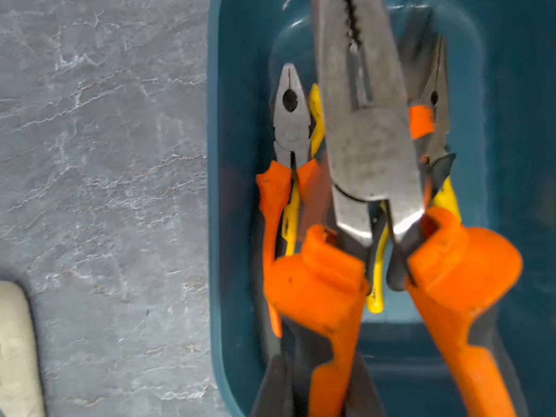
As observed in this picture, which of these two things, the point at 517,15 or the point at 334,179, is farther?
the point at 517,15

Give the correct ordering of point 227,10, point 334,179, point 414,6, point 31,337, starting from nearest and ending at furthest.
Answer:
1. point 334,179
2. point 227,10
3. point 414,6
4. point 31,337

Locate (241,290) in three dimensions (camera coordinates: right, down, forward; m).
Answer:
(-0.019, 0.042, 0.184)

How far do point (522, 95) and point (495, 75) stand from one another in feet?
0.097

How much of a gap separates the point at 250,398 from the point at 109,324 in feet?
0.452

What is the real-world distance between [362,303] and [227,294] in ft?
0.371

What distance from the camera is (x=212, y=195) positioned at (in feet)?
0.529

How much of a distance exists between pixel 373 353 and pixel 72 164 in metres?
0.251

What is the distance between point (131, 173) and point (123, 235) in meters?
0.043

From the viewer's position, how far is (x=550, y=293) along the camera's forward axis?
0.459 feet

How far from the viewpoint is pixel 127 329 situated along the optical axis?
250 mm

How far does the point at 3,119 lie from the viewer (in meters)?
0.270

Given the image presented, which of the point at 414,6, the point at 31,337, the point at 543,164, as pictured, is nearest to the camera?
the point at 543,164

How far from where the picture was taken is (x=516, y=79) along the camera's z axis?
0.512 feet

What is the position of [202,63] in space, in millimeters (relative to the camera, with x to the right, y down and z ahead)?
(-53, -98, 230)

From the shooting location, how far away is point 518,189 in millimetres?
161

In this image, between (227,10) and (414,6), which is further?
(414,6)

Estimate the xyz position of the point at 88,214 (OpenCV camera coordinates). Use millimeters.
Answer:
(-140, 3, 254)

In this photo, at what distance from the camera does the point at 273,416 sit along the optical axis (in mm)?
71

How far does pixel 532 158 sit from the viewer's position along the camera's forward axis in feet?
0.483

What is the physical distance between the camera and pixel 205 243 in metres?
0.234

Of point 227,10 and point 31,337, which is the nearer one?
point 227,10

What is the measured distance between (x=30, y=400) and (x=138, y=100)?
8.73 inches
